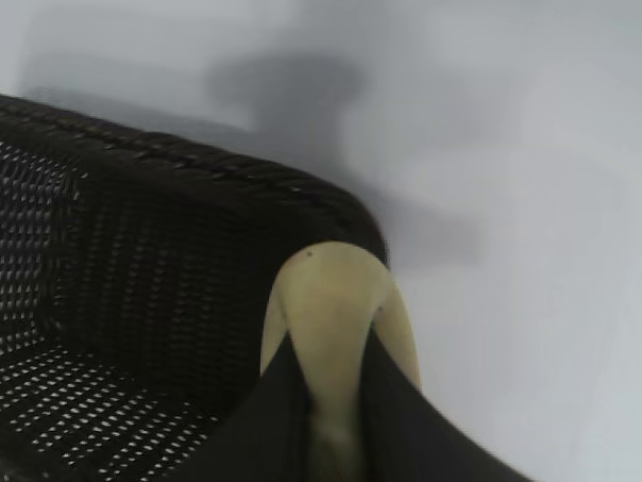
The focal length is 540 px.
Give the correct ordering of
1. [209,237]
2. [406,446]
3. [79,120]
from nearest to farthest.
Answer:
[406,446] < [79,120] < [209,237]

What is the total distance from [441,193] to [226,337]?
15.4cm

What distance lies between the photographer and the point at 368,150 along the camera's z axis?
31.4 centimetres

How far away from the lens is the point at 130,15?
1.252 feet

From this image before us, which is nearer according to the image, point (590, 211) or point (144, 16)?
point (590, 211)

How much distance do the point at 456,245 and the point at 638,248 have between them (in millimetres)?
84

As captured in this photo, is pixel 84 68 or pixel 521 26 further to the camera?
pixel 84 68

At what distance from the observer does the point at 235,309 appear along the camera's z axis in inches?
13.10

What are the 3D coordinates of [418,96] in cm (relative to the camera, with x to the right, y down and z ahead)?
(5.5, -8.2, 30.6)

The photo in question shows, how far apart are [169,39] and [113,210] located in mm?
121

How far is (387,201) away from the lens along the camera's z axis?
0.308 meters

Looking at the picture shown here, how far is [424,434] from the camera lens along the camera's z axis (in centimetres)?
7.7

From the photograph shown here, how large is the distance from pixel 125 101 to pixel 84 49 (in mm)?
57

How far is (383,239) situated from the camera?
0.198 m

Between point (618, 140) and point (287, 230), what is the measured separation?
17.9 centimetres

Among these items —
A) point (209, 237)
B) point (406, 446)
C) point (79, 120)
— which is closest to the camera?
point (406, 446)

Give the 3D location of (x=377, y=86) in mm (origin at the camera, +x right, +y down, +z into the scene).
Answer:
(33, -90, 315)

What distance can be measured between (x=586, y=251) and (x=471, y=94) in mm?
101

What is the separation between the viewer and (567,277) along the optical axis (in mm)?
272

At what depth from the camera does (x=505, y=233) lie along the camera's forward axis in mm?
284

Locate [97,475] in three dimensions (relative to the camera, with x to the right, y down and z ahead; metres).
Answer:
(-0.113, 0.118, 0.281)

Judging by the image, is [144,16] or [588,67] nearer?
[588,67]

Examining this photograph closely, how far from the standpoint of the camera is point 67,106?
1.298 feet
